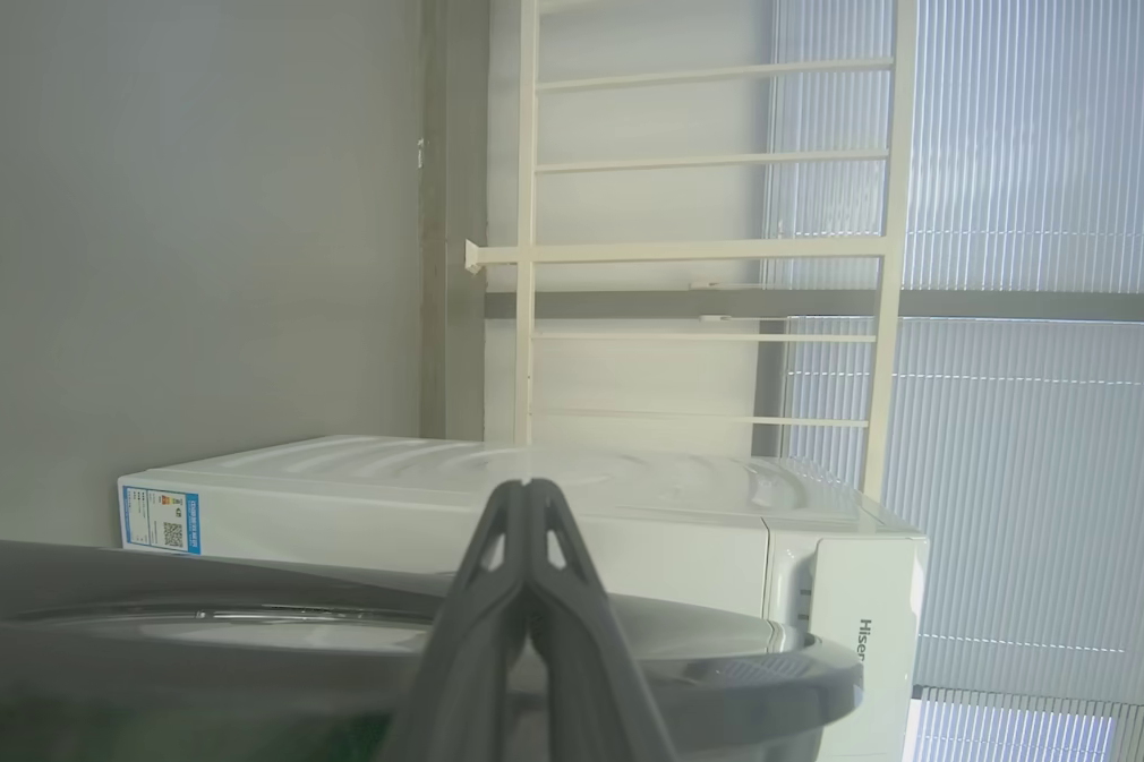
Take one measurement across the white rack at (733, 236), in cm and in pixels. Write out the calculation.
True span ~ 70.9 cm
Endpoints: (518, 219), (901, 250)
Span in pixels = sqrt((901 - 518)**2 + (250 - 219)**2) = 384 px
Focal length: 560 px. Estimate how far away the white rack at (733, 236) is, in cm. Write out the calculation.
Depth = focal length * true span / span in pixels = 560 * 70.9 / 384 = 103.4 cm
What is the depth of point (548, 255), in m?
1.125
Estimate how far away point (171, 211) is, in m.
0.634
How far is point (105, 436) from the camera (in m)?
0.573
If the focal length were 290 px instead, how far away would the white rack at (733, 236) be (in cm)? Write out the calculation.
Depth = focal length * true span / span in pixels = 290 * 70.9 / 384 = 53.5 cm
